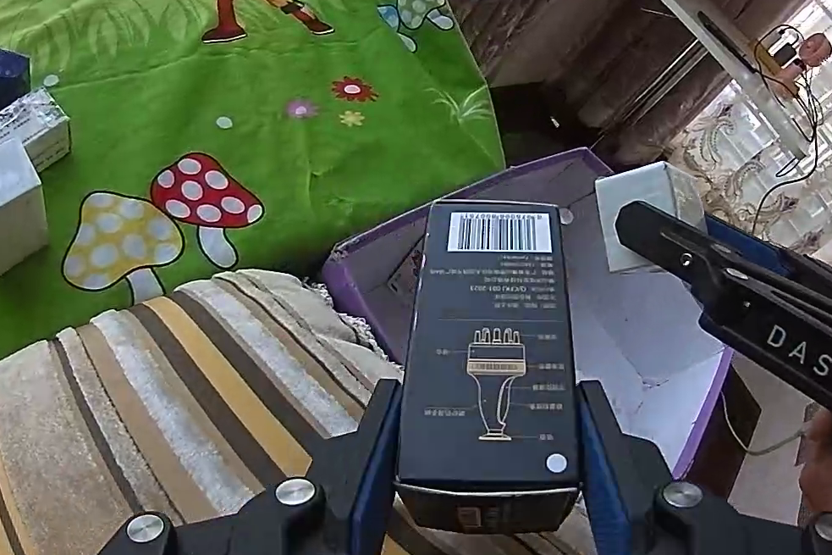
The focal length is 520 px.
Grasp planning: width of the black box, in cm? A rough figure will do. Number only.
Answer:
4
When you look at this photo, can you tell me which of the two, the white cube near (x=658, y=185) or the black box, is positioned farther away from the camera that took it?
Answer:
white cube
